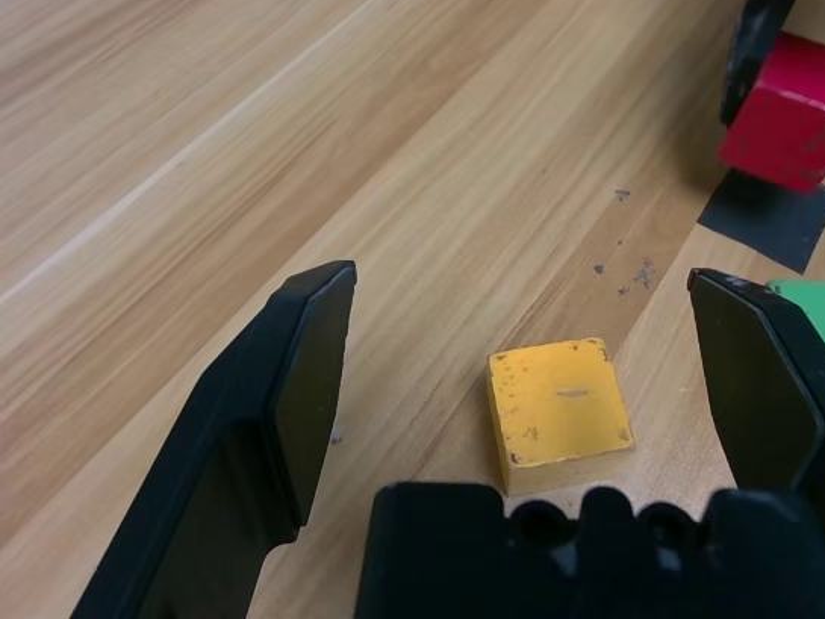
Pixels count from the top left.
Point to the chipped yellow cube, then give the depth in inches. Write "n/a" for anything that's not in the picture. (560, 406), 7.2 inches
